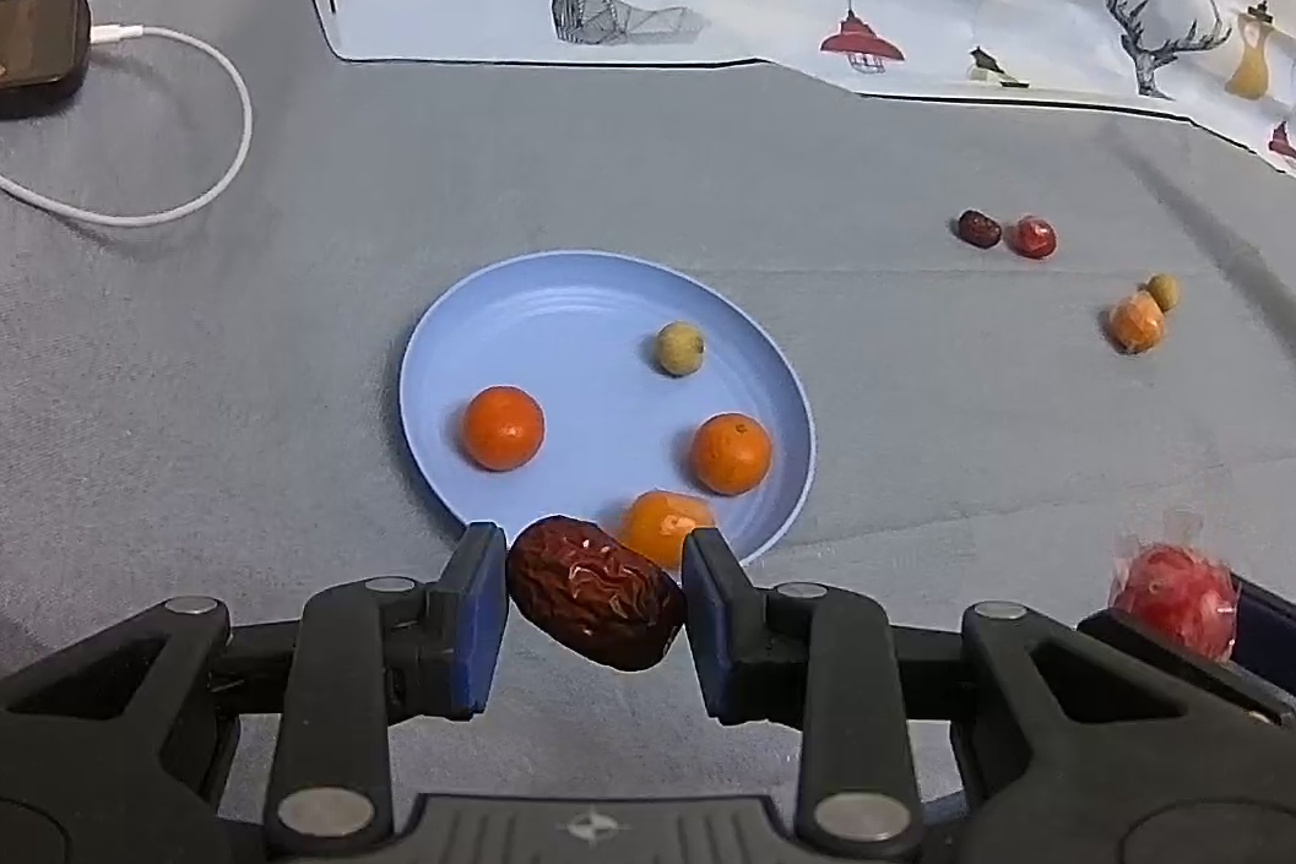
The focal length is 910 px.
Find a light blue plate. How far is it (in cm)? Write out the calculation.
Position in the image: (504, 318)
Endpoints: (398, 380), (811, 415)
Size in the image = √((811 - 398)² + (415 - 380)²) = 414 px
Actual size ≈ 20.0 cm
Depth = focal length · actual size / size in the image = 910 · 20.0 / 414 = 44.0 cm
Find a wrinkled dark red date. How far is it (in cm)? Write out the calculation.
Position in the image: (591, 602)
Endpoints: (514, 542), (670, 645)
Size in the image = √((670 - 514)² + (645 - 542)²) = 187 px
Actual size ≈ 2.9 cm
Depth = focal length · actual size / size in the image = 910 · 2.9 / 187 = 14.1 cm
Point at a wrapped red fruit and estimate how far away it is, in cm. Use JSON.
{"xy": [1174, 587], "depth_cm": 15.6}
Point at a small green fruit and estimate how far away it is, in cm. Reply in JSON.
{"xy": [682, 348], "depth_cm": 45.8}
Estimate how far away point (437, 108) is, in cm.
58.8
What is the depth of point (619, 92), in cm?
63.8
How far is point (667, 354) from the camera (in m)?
0.460
